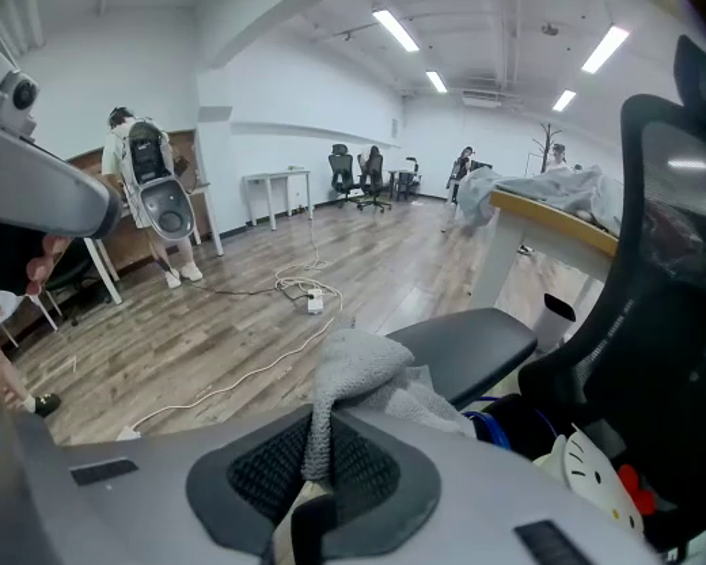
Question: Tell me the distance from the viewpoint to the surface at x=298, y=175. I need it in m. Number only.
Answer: 3.27

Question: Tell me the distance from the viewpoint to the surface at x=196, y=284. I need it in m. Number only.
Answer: 1.42

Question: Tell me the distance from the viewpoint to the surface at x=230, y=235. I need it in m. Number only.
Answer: 2.49

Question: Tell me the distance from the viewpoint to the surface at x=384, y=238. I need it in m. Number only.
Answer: 2.44

